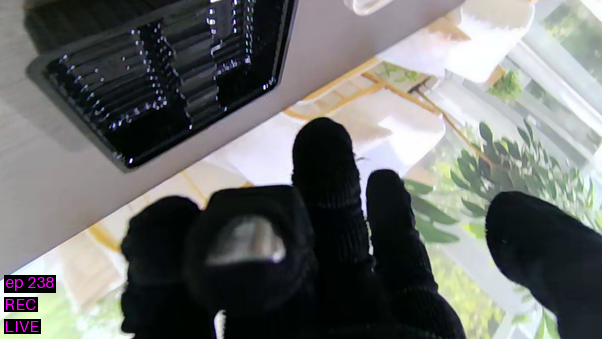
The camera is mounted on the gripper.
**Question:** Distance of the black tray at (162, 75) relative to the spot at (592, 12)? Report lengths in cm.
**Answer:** 85.4 cm.

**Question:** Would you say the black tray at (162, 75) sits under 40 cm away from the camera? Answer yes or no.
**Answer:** Yes.

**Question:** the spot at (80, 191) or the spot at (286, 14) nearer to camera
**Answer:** The spot at (286, 14).

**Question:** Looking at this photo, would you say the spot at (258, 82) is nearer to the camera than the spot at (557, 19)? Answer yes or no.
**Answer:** Yes.

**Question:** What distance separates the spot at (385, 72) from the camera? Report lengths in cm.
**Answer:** 53.8 cm.

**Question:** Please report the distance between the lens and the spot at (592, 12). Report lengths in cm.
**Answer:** 61.9 cm.

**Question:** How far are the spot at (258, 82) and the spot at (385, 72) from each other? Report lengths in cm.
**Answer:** 31.6 cm.

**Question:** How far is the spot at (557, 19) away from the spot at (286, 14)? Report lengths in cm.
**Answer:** 78.8 cm.

